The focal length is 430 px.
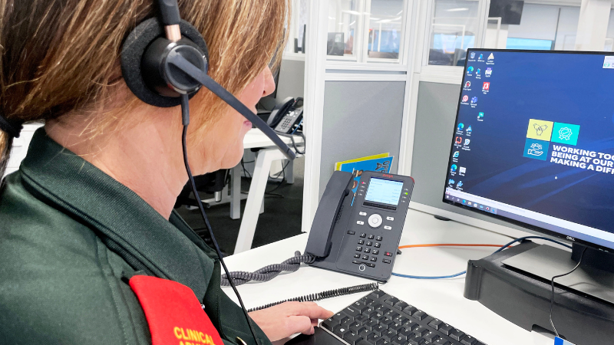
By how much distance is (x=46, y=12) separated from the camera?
304mm

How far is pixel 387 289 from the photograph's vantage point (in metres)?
0.79

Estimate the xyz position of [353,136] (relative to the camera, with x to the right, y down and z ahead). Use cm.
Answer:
(13, -10, 116)

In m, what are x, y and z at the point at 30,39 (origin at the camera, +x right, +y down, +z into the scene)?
(-0.20, -0.10, 0.31)

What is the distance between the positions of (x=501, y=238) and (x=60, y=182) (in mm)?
971

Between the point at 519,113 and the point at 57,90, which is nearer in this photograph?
the point at 57,90

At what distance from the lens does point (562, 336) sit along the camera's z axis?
65 centimetres

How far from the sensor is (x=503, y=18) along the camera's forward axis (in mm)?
6113

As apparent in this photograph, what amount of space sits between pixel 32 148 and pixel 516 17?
7.07m

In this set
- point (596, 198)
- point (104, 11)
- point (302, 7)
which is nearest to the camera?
point (104, 11)

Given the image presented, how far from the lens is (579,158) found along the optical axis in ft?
2.40

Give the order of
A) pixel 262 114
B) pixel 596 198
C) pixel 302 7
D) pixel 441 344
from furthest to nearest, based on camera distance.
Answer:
1. pixel 262 114
2. pixel 302 7
3. pixel 596 198
4. pixel 441 344

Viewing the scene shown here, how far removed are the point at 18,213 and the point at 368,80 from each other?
96cm

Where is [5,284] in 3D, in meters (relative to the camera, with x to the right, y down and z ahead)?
(-0.19, 0.07, 0.27)

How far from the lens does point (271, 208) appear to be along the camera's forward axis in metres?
3.35

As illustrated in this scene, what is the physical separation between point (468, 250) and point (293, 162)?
3081 millimetres

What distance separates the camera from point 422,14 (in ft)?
3.85

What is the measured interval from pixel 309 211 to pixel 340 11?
15.4 ft

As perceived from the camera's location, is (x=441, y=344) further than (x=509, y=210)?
No

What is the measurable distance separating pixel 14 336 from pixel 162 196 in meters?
0.18

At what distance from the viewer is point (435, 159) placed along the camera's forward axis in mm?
1194

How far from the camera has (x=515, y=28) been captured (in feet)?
33.6

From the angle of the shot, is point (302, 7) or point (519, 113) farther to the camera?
point (302, 7)
